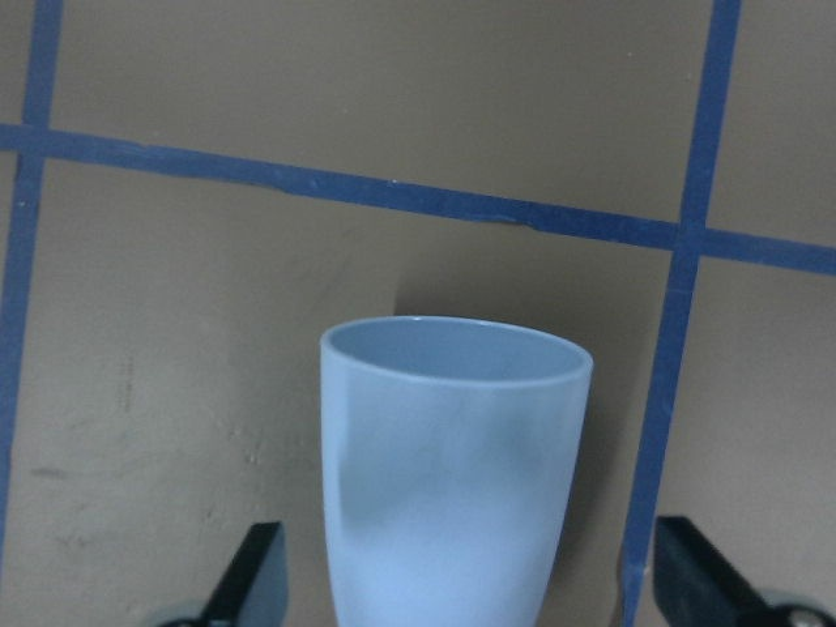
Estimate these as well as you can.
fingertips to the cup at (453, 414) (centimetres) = 3.6
